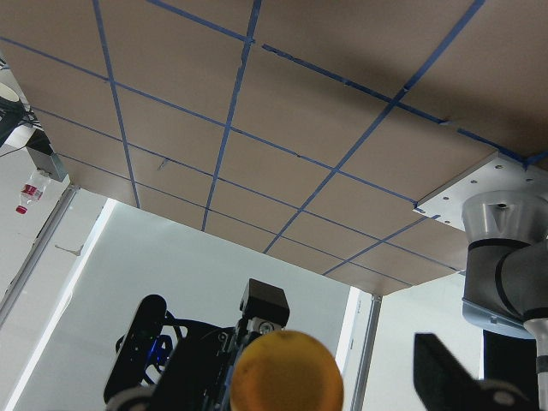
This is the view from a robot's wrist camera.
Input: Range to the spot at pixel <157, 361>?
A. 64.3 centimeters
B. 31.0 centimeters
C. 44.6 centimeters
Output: B
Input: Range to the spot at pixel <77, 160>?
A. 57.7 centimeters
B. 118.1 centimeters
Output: B
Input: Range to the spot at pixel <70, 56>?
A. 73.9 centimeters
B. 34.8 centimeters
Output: A
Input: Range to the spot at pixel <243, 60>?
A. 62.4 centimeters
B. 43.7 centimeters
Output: A
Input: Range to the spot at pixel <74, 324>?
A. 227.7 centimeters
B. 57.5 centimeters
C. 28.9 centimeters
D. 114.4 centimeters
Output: A
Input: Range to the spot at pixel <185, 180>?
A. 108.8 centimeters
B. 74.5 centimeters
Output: A
